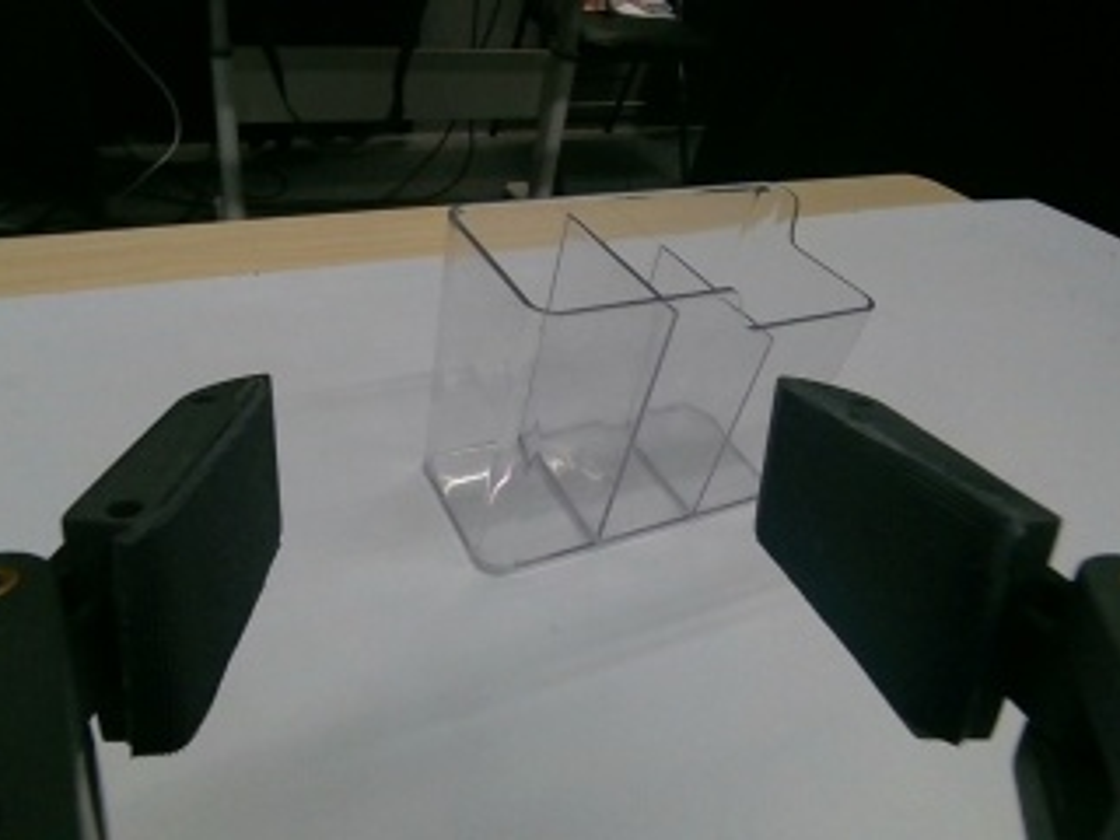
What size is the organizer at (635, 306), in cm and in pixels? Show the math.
Physical span ≈ 13.7 cm
Edges: (433, 392), (842, 363)
Span in pixels = √((842 − 433)² + (392 − 363)²) = 410 px
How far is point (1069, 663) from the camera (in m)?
0.064
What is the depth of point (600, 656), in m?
0.233
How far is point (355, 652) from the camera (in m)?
0.224
